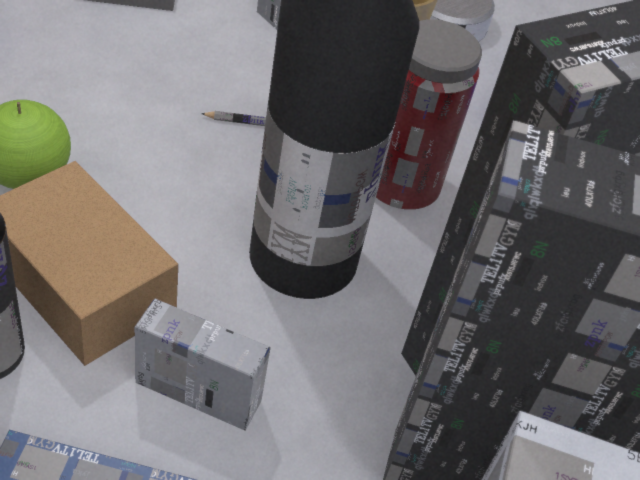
Input: what depth is the jar at x=430, y=114 at
No need to be exact.
Output: Around 0.73 m
Input: 0.96 m — is the box at x=200, y=363 closer than that to the camera? Write 1 for yes and 0 for no.
Output: 1
Input: How far back from the lens is the point at x=407, y=90? No need to be exact.
Output: Around 0.72 m
Input: Could you tell me how far apart the jar at x=430, y=114 and the point at x=430, y=392 really are? No need to be exact.
Output: Around 0.27 m
Input: Give me the depth of the point at x=624, y=459. No need to be exact.
Output: Around 0.45 m
Input: What's the distance from my viewpoint to the point at x=430, y=392? No need to be exact.
Output: Around 0.54 m
